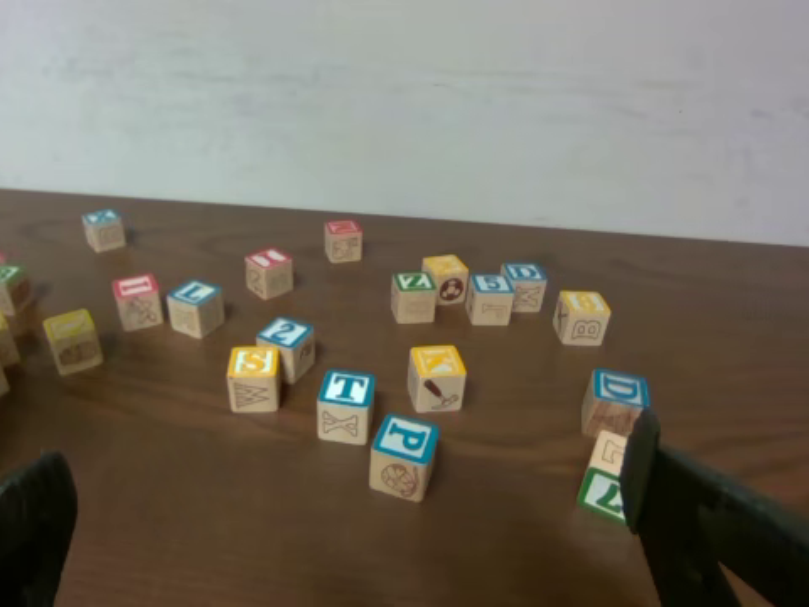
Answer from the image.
Q: To make 'the green-bordered cube located at (412, 284) is ___ the camera than the block located at (405, 444)' false, which would you put in the blank, closer to or farther from?
A: Closer to
Q: Suppose something hits the paler cube located at (289, 336) on the side opposite the green-bordered cube located at (412, 284). Does the paler cube located at (289, 336) move left or right in the image?
A: Right
Q: If the photo were cut vertically halfway between the green-bordered cube located at (412, 284) and the paler cube located at (289, 336), would the paler cube located at (289, 336) be on the right or left piece?
A: Left
Q: Consider two claims. First: the green-bordered cube located at (412, 284) is farther from the lens than the block located at (405, 444). Second: the block located at (405, 444) is farther from the lens than the green-bordered cube located at (412, 284). Which one is wrong, the first claim or the second claim?
A: The second claim
